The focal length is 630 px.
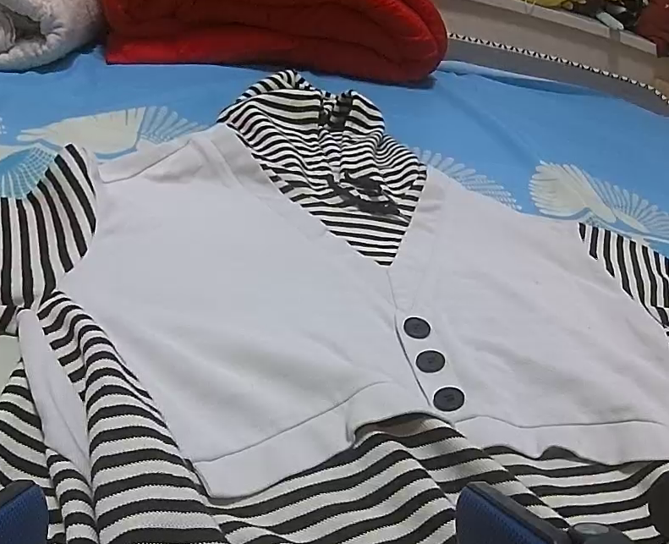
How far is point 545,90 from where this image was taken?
1.245 meters

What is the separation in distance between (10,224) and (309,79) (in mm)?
638

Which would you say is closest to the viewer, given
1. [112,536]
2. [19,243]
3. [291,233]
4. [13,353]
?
[112,536]

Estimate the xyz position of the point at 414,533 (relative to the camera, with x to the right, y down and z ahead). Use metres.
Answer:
(0.043, 0.132, 0.303)

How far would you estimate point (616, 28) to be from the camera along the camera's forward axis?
60.72 inches

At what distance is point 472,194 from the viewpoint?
68.2 cm

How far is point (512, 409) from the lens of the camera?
1.331ft

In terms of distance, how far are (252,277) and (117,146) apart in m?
0.297

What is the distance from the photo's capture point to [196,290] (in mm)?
455

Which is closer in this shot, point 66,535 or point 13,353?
point 66,535

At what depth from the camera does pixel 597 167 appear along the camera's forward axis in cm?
90.7

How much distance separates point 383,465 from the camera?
335 millimetres

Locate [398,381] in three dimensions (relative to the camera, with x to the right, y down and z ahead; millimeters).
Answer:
(43, 72, 415)

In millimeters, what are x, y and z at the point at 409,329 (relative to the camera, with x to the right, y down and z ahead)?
(56, 42, 466)

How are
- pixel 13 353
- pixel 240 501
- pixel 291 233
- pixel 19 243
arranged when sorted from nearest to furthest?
pixel 240 501, pixel 13 353, pixel 19 243, pixel 291 233

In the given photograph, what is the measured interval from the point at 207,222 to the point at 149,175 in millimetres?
113

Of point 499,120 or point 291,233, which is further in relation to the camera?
point 499,120

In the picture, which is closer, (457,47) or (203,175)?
(203,175)

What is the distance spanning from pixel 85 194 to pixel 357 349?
10.66 inches

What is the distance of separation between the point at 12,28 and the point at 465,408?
0.910 m

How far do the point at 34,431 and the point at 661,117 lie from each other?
1472 mm

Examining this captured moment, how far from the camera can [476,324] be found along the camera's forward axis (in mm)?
485

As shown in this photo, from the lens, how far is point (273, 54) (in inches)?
39.82
